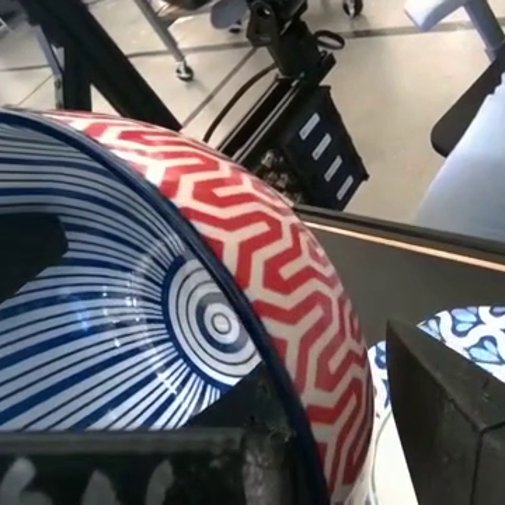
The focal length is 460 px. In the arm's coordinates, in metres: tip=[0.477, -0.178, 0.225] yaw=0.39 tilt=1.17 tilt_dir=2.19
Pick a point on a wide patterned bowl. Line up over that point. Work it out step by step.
Wide patterned bowl: pixel (191, 292)
Where the gripper would land: (357, 336)
Error right in the image: about -0.047 m
Error up in the image: about 0.023 m
Image right, in the arm's axes = (cos(yaw), sin(yaw)) = (cos(0.39), sin(0.39)) = (0.925, 0.380)
Image up, in the arm's axes = (-sin(yaw), cos(yaw)) = (-0.380, 0.925)
Move = error right * image right + error up * image up = -0.047 * (0.925, 0.380) + 0.023 * (-0.380, 0.925) = (-0.052, 0.003) m
Goal = tip + move = (0.477, -0.178) + (-0.052, 0.003) = (0.425, -0.175) m
Length of the move = sqrt((-0.052)^2 + 0.003^2) = 0.052 m
Lined up to begin with (within 0.02 m)? 0.052 >= 0.02, so no
